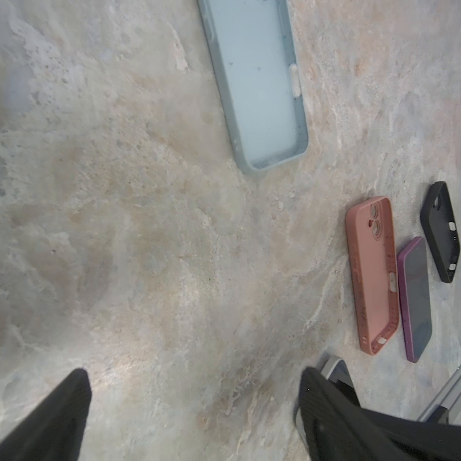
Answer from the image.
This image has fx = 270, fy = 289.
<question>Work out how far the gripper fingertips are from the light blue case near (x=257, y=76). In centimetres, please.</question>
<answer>18.8 cm</answer>
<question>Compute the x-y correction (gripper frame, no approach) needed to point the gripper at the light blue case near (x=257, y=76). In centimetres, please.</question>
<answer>4.8 cm right; 9.4 cm up</answer>
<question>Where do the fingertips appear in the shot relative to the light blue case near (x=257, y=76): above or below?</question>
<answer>below</answer>
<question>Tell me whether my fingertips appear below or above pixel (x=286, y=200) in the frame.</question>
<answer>below</answer>
